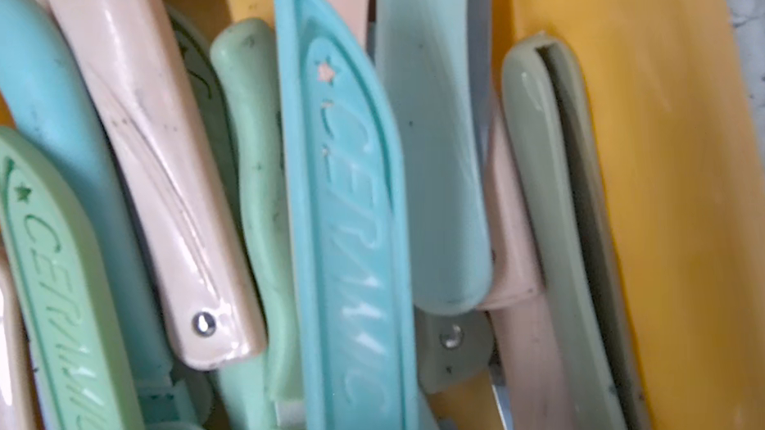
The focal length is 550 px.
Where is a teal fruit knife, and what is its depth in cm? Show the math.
Pixel: (338, 127)
Edge pixels: (299, 319), (411, 309)
Span in the image = sqrt((411 - 299)^2 + (319 - 309)^2) = 112 px
Actual span: about 1.8 cm
Distance = focal length * actual span / span in the image = 550 * 1.8 / 112 = 8.8 cm
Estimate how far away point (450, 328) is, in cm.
12.6
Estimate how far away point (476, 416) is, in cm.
13.4
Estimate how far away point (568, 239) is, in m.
0.108
